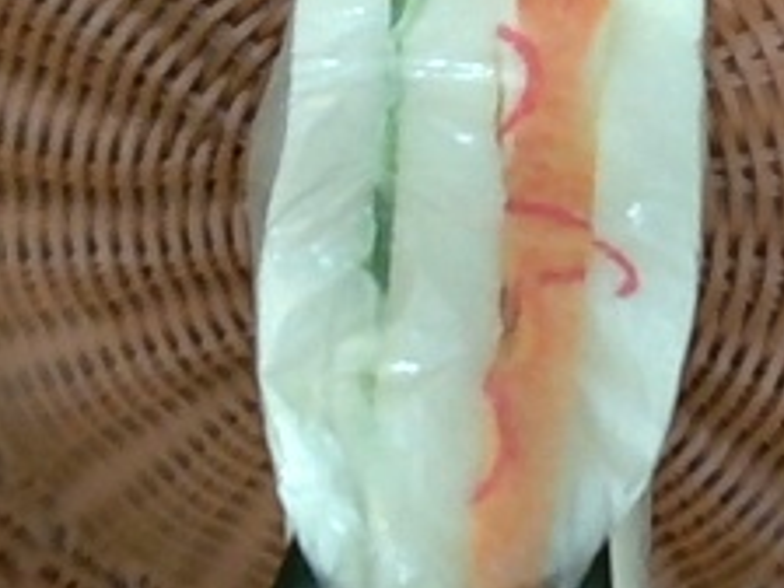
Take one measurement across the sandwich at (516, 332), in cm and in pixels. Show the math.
True span ≈ 4.6 cm
Endpoints: (257, 332), (691, 332)
Span in the image = 691 - 257 = 434 px
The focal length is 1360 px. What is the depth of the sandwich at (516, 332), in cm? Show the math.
Depth = focal length · true span / span in the image = 1360 · 4.6 / 434 = 14.4 cm
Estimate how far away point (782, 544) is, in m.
0.27
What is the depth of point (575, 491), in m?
0.14
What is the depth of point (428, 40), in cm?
15.0
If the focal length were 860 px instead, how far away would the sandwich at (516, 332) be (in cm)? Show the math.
Depth = focal length · true span / span in the image = 860 · 4.6 / 434 = 9.1 cm
